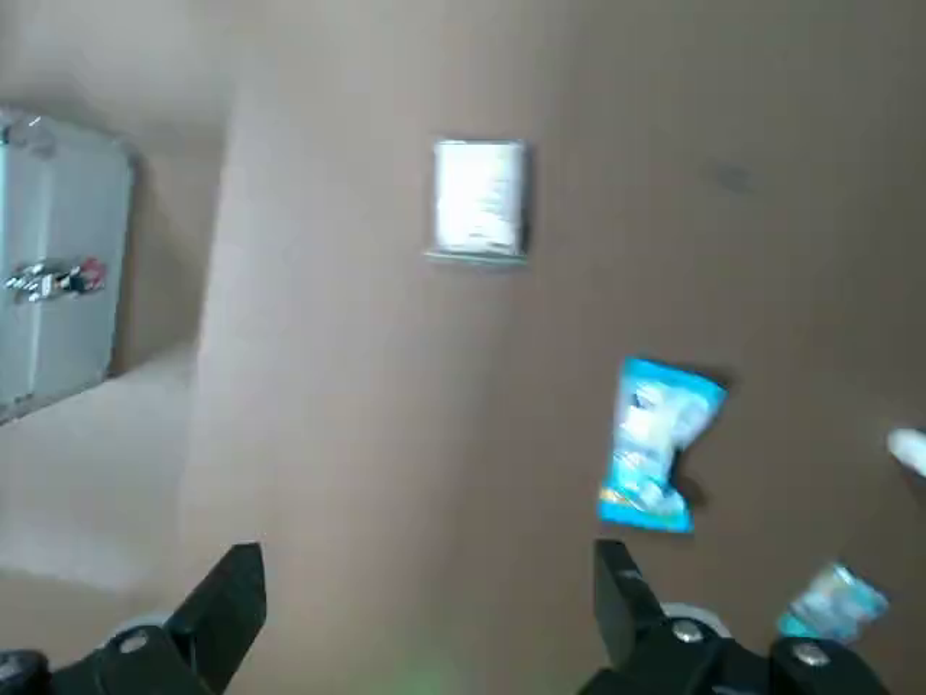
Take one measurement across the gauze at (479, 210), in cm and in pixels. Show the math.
Physical span ≈ 10.7 cm
Edge pixels: (478, 257), (483, 139)
Span in pixels = √((483 − 478)² + (257 − 139)²) = 118 px
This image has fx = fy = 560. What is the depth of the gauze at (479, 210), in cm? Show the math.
Depth = focal length × physical span ÷ span in pixels = 560 × 10.7 ÷ 118 = 50.8 cm
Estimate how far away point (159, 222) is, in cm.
55.7
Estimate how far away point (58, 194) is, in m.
0.454
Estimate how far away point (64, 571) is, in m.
0.651
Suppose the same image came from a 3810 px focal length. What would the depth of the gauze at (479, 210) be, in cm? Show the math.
Depth = focal length × physical span ÷ span in pixels = 3810 × 10.7 ÷ 118 = 345.5 cm
